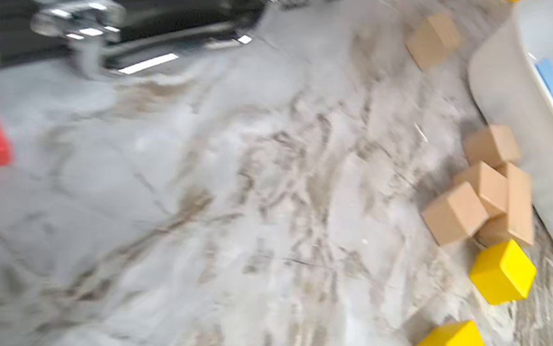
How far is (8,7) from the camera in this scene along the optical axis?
0.605ft

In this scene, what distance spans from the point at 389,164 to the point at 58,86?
20.0 cm

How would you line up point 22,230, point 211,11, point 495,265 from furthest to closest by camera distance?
point 495,265 → point 211,11 → point 22,230

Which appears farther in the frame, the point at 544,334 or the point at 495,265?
the point at 544,334

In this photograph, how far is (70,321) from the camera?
0.640 ft

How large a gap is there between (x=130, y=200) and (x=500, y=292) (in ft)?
0.804

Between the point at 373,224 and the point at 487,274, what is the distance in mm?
93

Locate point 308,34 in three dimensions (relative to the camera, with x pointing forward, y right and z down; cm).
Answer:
(31.9, 2.6, -9.1)

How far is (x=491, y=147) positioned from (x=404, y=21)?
5.07 inches

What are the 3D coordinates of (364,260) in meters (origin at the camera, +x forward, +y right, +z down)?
(0.265, 0.057, 0.052)

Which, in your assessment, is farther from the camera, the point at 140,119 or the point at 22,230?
the point at 140,119

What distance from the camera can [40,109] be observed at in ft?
0.739

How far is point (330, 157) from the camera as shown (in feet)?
0.936

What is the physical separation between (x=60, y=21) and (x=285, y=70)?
13.3 cm

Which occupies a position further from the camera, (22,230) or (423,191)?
(423,191)

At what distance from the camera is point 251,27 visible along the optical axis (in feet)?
0.904

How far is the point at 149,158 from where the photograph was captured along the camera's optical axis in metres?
0.237

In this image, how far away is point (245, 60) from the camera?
0.286 metres

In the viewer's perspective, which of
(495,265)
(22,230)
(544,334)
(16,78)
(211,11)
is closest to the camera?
(22,230)

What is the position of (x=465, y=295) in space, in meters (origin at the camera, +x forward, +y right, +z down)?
(0.289, 0.137, 0.083)

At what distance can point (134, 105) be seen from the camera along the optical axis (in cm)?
24.5

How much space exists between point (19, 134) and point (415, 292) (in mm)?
229

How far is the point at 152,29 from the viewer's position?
0.238m
